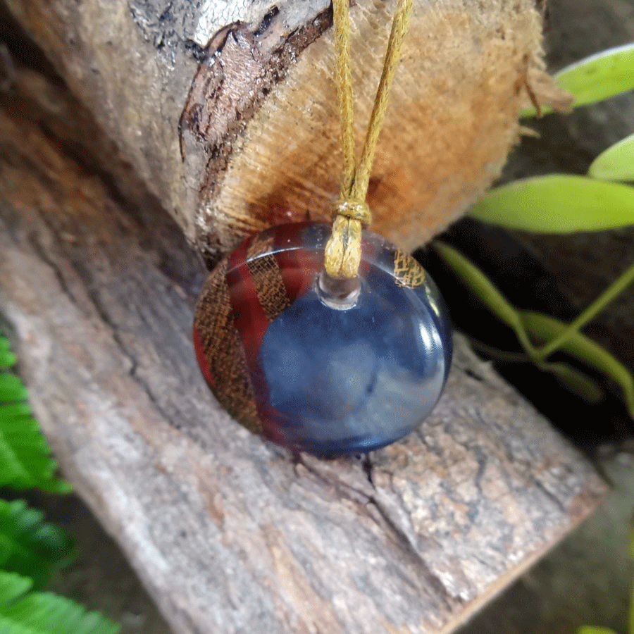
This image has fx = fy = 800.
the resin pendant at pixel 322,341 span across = 39 millimeters.
